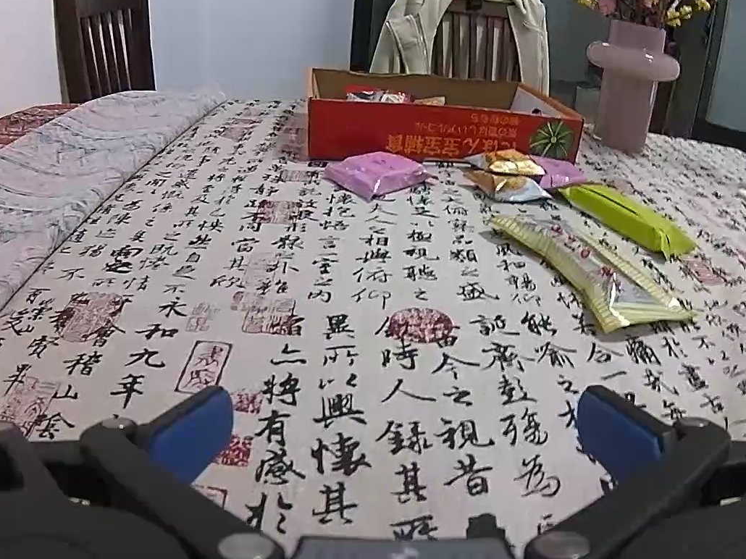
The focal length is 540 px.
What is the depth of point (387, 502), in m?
0.21
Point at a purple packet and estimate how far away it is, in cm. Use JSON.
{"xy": [376, 174], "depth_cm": 50.2}
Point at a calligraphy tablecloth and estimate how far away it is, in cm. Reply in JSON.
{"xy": [344, 284], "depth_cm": 36.0}
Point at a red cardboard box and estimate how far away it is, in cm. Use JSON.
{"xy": [445, 129], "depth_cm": 58.0}
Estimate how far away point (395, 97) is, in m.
0.70
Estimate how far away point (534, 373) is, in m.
0.29
